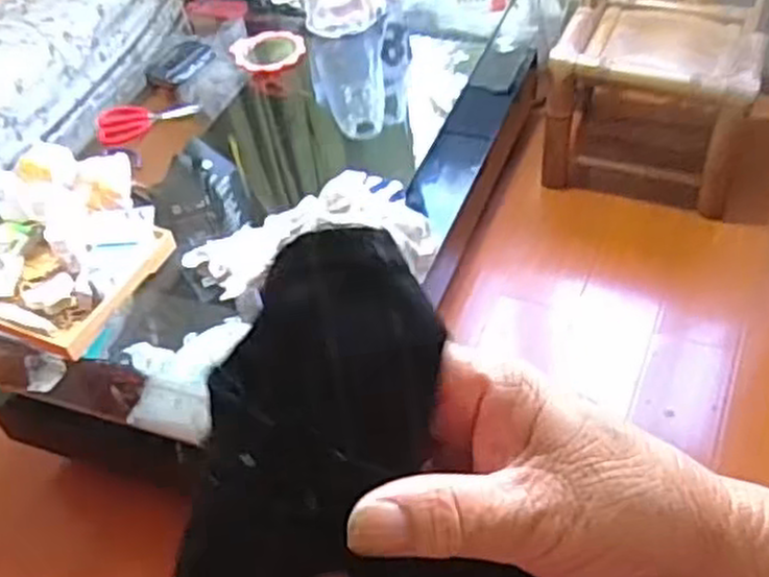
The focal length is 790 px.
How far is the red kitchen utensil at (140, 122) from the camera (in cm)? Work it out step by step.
Edges: (96, 124), (200, 113)
Physical span ≈ 18.2 cm
Span in pixels = √((200 − 96)² + (124 − 113)²) = 105 px
Depth = focal length × physical span ÷ span in pixels = 790 × 18.2 ÷ 105 = 136.9 cm
